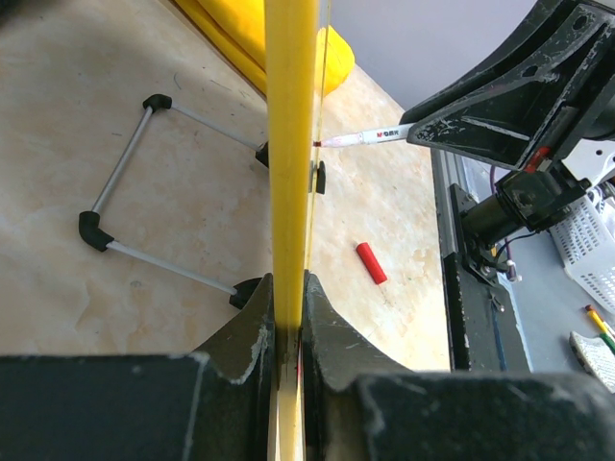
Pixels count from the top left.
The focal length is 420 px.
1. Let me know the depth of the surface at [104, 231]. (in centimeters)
About 23.9 cm.
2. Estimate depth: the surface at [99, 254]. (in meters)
Roughly 0.229 m.
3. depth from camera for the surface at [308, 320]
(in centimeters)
I'd estimate 10.3 cm.
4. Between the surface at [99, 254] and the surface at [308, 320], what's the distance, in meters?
About 0.173 m apart.
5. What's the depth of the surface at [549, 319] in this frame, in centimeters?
Roughly 66.6 cm.
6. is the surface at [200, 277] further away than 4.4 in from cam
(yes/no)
Yes
